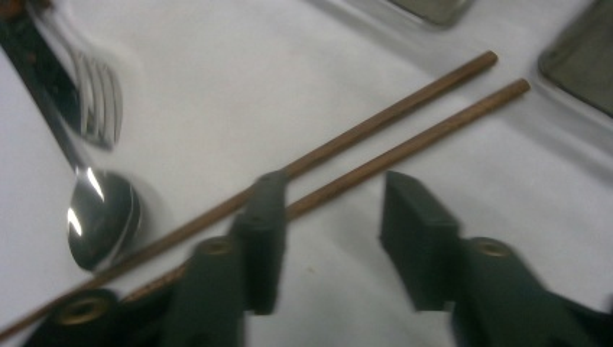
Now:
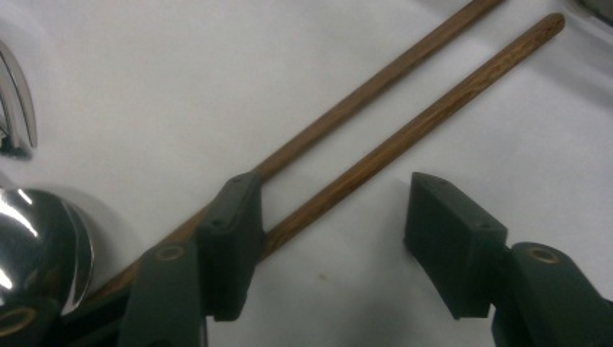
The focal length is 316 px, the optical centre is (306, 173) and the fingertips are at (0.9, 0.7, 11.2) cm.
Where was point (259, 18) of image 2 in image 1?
[291, 68]
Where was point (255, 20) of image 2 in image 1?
[288, 70]
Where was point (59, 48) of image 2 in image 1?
[148, 77]
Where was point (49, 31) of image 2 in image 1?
[145, 65]
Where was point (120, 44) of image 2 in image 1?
[190, 78]
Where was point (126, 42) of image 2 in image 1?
[194, 77]
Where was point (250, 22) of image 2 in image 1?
[284, 70]
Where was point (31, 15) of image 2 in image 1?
[136, 54]
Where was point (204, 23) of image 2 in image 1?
[251, 69]
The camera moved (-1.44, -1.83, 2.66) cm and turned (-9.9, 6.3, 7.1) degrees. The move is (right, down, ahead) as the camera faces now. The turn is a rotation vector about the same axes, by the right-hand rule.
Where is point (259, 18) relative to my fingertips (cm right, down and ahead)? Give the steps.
In image 1: (291, 68)
Lens distortion: small
With the camera's turn undone = (291, 68) rotated by (9.9, -6.3, -7.1) degrees = (236, 6)
Disparity in x = 236 - 259 = -23 px
Pixels from centre = 236 - 306 = -70 px
Depth = (focal length * move right - pixels from centre * move ahead) / disparity = (316 * (-1.44) - (-70) * 2.66) / (-23) = (-455.04 - (-186.2)) / (-23) = -268.84 / (-23) = 11.7 cm
Right of the camera = (x - centre x) * depth / focal length = (259 - 306) * 11.7 / 316 = -1.7 cm
Down from the camera = (y - centre y) * depth / focal length = (18 - 173) * 11.7 / 316 = -5.7 cm
From the fingertips = (right, down, depth) - fingertips = (-1.7, -5.7, 11.7) - (0.9, 0.7, 11.2) = (-2.6, -6.4, 0.5) cm
Is that point where the fingertips would close? no
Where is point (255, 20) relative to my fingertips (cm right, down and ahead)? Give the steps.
In image 1: (288, 70)
Lens distortion: small
With the camera's turn undone = (288, 70) rotated by (9.9, -6.3, -7.1) degrees = (233, 9)
Disparity in x = 233 - 255 = -22 px
Pixels from centre = 233 - 306 = -73 px
Depth = (focal length * move right - pixels from centre * move ahead) / disparity = (316 * (-1.44) - (-73) * 2.66) / (-22) = (-455.04 - (-194.18)) / (-22) = -260.86 / (-22) = 11.9 cm
Right of the camera = (x - centre x) * depth / focal length = (255 - 306) * 11.9 / 316 = -1.9 cm
Down from the camera = (y - centre y) * depth / focal length = (20 - 173) * 11.9 / 316 = -5.8 cm
From the fingertips = (right, down, depth) - fingertips = (-1.9, -5.8, 11.9) - (0.9, 0.7, 11.2) = (-2.8, -6.5, 0.7) cm
Is that point where the fingertips would close? no
